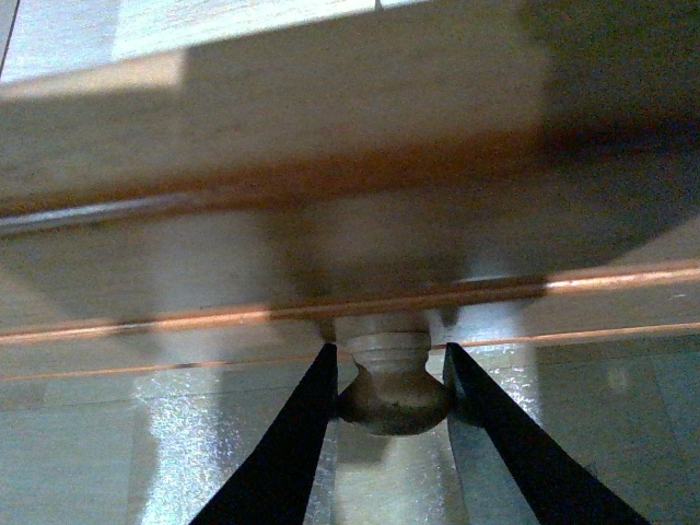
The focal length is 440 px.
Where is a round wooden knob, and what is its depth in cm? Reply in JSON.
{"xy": [392, 398], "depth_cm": 8.4}
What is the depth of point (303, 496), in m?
0.059
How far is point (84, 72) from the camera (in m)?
0.062
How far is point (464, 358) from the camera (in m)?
0.085
